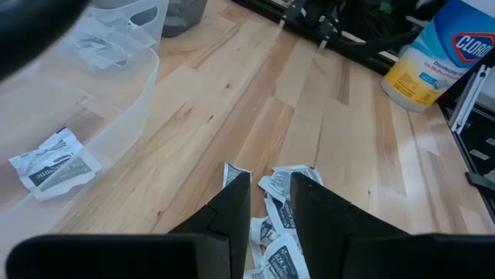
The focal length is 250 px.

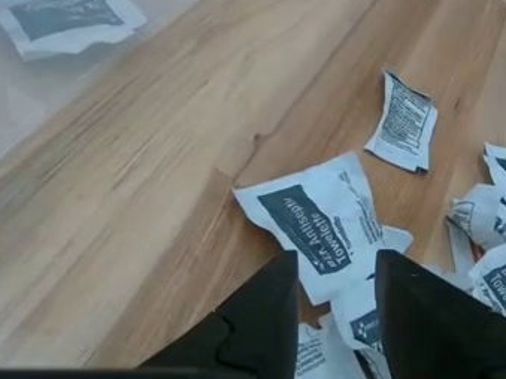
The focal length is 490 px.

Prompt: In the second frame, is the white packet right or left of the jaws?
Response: right

